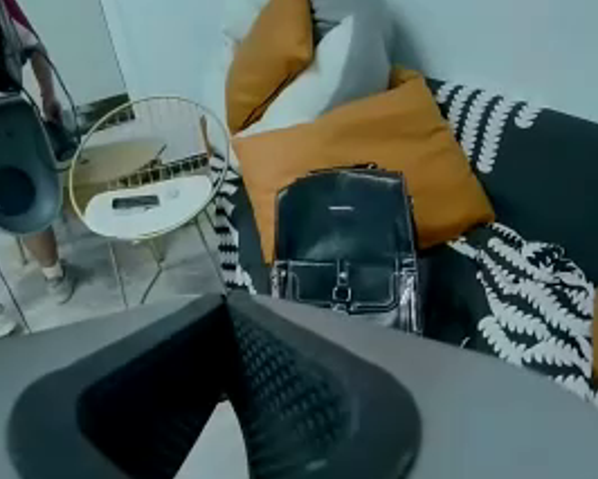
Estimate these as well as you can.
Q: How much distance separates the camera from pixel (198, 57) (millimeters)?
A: 1717 mm
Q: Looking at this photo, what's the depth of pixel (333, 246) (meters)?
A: 0.602 m
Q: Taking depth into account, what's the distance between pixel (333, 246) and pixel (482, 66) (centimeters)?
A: 58.9 cm
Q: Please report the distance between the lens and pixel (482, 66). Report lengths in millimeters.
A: 736 mm
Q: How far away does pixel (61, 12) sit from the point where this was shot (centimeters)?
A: 137.3 cm
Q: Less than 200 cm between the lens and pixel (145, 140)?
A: yes
